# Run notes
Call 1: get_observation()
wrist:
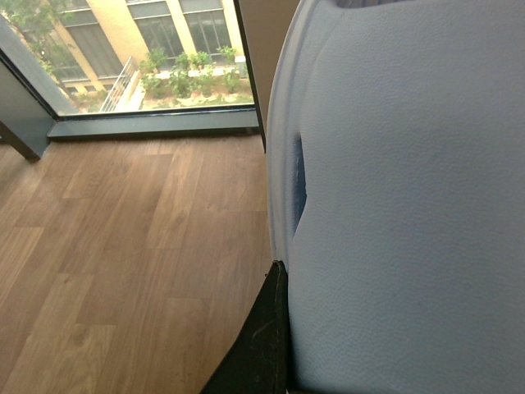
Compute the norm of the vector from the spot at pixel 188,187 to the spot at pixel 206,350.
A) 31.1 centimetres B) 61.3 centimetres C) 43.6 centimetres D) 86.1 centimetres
C
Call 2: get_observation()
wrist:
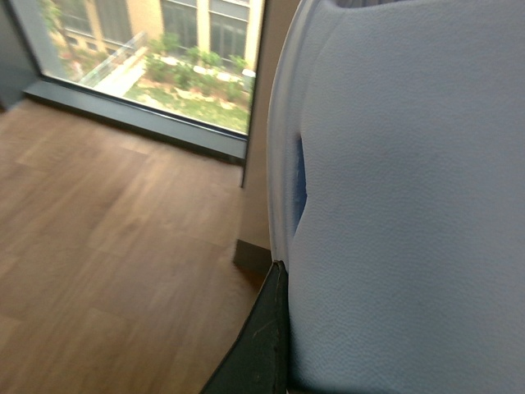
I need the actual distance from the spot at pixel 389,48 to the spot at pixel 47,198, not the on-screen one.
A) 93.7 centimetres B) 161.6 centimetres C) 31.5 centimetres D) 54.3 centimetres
A
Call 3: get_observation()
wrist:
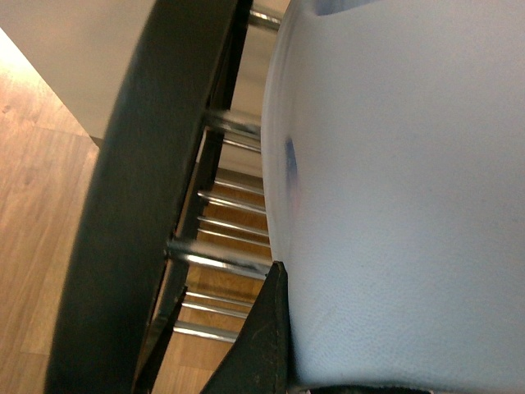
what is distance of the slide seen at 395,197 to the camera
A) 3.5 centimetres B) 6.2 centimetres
B
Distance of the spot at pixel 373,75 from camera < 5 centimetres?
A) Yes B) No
B
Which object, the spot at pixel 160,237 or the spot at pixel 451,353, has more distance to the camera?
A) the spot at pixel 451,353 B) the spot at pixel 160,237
B
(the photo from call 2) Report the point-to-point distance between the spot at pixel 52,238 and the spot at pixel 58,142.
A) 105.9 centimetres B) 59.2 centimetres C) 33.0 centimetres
C
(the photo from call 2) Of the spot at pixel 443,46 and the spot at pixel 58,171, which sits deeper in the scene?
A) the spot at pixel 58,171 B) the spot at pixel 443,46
A
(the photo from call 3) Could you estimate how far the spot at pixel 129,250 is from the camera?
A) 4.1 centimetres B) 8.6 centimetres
B
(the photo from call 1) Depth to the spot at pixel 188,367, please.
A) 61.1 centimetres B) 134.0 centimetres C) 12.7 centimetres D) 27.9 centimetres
A
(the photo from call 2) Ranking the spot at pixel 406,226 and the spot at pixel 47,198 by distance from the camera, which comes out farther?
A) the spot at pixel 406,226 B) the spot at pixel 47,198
B
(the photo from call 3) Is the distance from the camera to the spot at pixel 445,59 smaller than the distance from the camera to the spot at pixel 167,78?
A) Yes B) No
A
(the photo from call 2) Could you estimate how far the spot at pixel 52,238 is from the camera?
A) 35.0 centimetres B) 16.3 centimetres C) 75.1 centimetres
C
